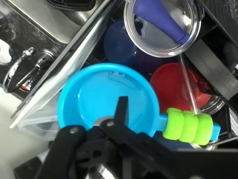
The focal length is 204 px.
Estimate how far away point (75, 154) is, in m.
0.092
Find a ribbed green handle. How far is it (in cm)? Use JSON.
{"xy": [187, 127], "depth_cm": 23.6}
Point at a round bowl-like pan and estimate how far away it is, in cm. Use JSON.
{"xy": [94, 89], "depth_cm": 27.1}
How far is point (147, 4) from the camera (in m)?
0.223
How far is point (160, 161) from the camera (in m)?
0.080
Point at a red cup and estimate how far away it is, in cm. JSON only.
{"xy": [172, 87], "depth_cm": 30.2}
